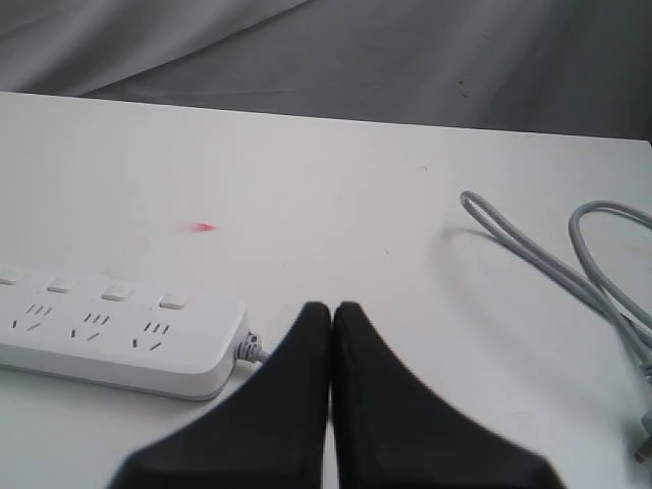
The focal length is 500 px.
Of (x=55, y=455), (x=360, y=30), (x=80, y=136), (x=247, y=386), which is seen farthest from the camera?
(x=360, y=30)

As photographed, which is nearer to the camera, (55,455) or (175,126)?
(55,455)

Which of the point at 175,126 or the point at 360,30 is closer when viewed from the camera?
the point at 175,126

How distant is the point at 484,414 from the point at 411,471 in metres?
0.286

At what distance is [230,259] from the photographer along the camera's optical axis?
0.433 m

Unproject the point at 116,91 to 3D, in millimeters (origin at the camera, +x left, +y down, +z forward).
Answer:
(532, -337, 1292)

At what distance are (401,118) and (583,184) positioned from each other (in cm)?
73.7

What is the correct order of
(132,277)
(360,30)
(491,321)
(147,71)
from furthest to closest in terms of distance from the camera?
(147,71) → (360,30) → (132,277) → (491,321)

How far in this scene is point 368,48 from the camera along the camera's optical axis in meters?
1.167

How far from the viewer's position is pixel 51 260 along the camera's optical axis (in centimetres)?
42.9

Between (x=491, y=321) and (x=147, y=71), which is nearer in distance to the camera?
(x=491, y=321)

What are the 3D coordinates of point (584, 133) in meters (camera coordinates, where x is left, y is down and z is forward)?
(-0.614, -0.212, 1.201)

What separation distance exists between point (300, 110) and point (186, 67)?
0.293 m

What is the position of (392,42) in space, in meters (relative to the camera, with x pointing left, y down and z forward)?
(-0.155, -0.415, 1.155)

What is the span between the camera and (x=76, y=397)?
31.4 cm

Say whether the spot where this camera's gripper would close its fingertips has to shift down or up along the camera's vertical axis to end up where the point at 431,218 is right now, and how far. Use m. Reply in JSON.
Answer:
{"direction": "up", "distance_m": 0.038}

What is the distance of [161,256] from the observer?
1.430 feet

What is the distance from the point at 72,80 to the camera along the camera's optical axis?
1.286 meters

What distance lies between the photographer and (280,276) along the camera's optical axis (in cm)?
41.5

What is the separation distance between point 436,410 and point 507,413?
0.893 ft

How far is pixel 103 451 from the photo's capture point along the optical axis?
0.935ft

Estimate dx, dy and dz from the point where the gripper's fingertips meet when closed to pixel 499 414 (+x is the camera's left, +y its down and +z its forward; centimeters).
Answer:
(-10.5, 8.3, 18.9)

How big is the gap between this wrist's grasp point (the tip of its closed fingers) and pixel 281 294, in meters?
0.279

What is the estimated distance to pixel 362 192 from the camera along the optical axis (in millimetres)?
534

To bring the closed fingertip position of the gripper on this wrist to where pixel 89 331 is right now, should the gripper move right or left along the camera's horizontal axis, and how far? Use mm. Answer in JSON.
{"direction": "left", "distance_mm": 151}

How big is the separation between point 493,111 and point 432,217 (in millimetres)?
816

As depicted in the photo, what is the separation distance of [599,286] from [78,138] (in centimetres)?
60.1
